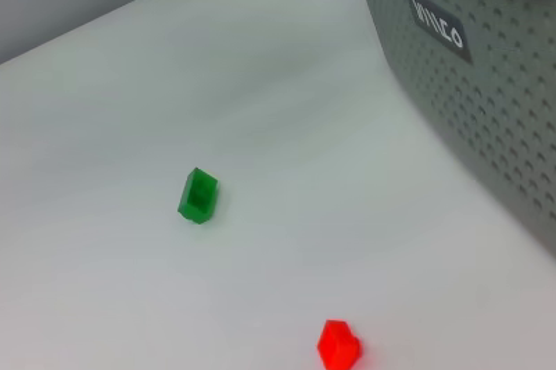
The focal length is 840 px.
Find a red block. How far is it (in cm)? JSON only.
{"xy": [340, 349], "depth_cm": 35.9}
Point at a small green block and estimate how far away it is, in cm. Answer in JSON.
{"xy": [201, 187], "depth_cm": 49.9}
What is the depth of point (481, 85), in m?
0.35
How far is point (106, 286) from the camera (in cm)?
47.1
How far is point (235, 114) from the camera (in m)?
0.57
